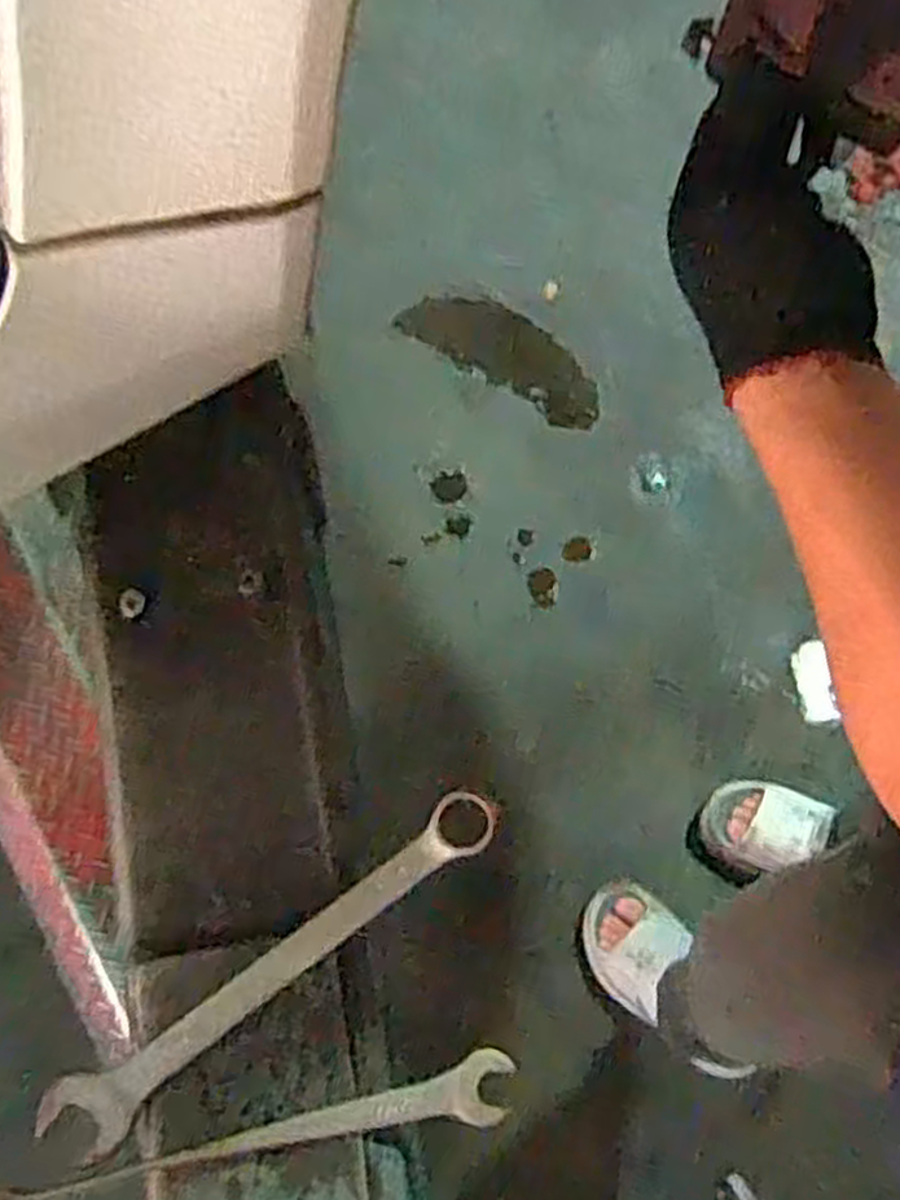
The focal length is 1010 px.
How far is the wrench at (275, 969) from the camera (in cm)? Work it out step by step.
Opposite edges: (40, 1139), (464, 792)
Actual size across the view: about 21.1 cm
Apparent size = sqrt((464 - 40)^2 + (1139 - 792)^2) = 548 px
Depth = focal length * actual size / apparent size = 1010 * 21.1 / 548 = 38.9 cm
